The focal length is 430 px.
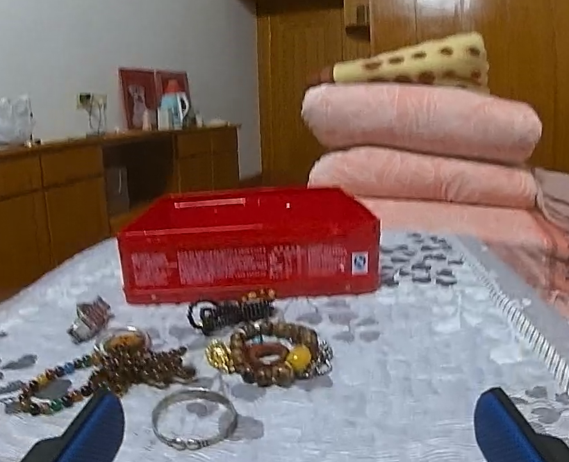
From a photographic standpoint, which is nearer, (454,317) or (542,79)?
(454,317)

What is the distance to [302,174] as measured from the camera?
4232 millimetres

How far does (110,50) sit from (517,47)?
296.9 cm

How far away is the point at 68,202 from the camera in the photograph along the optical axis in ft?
5.75

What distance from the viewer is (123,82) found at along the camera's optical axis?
2.58 m

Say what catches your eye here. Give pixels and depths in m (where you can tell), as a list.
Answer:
- red open box (251, 250): 0.377 m
- silver bangle (193, 418)
- wooden sideboard (77, 187): 1.797 m

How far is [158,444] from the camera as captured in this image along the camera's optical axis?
0.20 metres

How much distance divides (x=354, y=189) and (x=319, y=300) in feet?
2.58

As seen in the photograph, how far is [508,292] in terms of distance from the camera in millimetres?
376

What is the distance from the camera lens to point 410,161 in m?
1.07

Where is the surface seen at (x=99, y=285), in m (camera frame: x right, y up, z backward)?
(-0.203, -0.056, -0.437)

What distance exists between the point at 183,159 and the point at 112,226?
2.275 feet

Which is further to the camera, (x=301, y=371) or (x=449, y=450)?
(x=301, y=371)

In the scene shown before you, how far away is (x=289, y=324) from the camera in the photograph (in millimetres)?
316

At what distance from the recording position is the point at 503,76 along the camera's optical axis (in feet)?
9.53

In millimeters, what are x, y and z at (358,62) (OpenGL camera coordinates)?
(208, 488, -1155)

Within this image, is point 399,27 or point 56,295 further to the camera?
point 399,27

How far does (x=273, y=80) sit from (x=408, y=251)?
3.97 m
